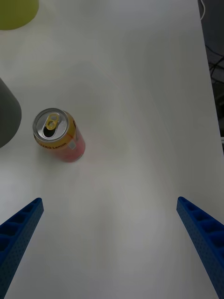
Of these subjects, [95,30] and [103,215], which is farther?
[95,30]

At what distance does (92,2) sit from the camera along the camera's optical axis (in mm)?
497

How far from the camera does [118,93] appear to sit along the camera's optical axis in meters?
0.42

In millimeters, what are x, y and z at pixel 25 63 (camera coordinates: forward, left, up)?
(449, 213, 214)

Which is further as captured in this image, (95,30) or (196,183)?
(95,30)

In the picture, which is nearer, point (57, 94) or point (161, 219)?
point (161, 219)

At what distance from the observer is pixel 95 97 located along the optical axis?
16.49 inches

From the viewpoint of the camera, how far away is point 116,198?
1.177 ft

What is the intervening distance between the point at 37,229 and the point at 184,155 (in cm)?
32.7

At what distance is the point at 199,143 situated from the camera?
38.6cm

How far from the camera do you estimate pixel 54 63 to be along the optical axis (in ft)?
1.47

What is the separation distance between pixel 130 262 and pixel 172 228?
99 millimetres

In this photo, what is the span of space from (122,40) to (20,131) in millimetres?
335

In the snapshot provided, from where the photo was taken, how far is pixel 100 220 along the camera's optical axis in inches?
13.74

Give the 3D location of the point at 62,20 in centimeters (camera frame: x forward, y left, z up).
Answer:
(48.3, 13.0, 34.6)

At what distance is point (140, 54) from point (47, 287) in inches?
20.81

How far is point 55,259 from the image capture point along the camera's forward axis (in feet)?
1.09
